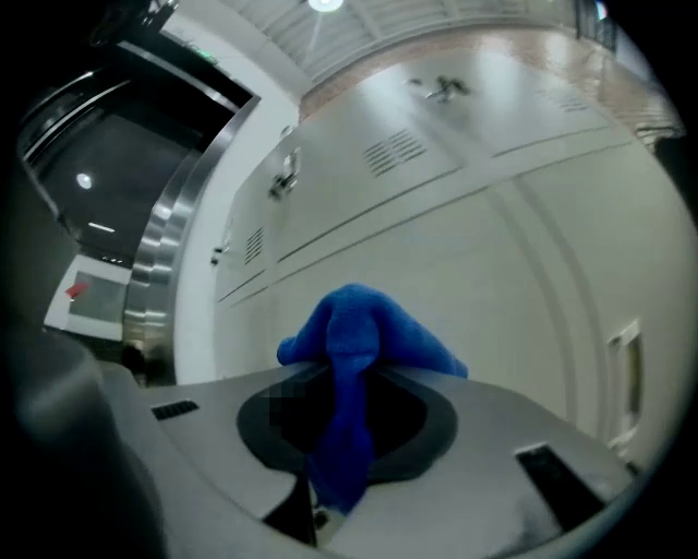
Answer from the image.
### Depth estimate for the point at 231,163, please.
Approximately 587 millimeters

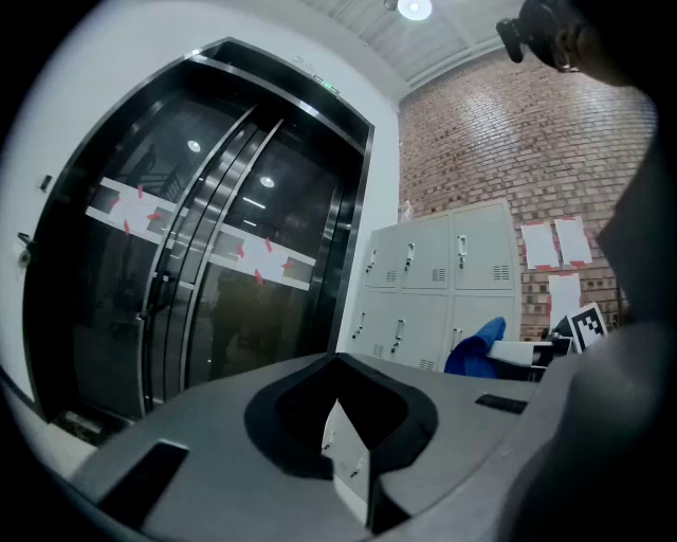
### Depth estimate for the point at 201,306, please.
Approximately 638 millimeters

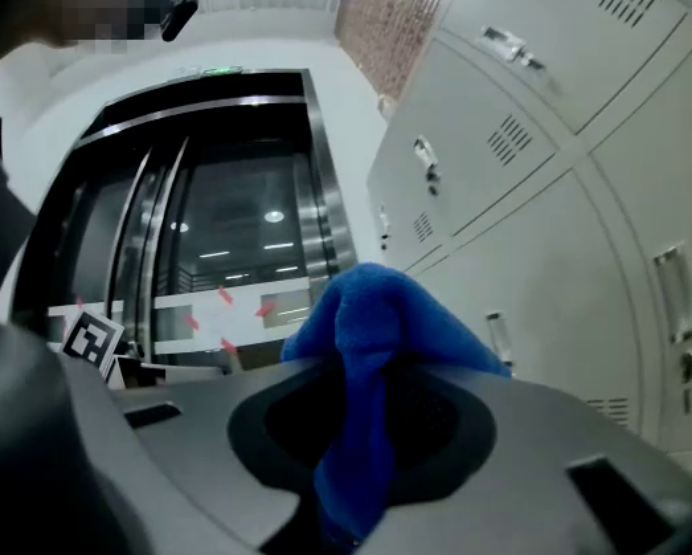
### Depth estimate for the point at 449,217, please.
Approximately 370 millimeters

